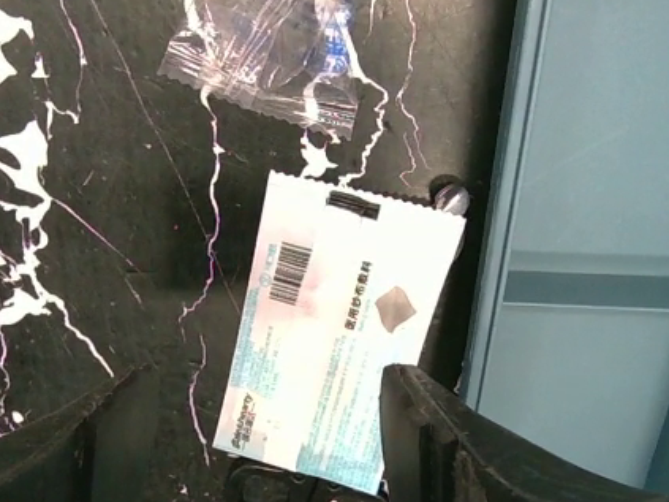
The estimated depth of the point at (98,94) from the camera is 18 cm.
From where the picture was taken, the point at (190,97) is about 18 cm away.
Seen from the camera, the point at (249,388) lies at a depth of 21 cm.
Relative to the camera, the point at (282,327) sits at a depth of 20 cm.
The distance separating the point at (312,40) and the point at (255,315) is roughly 8 cm.
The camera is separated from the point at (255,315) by 20 cm.
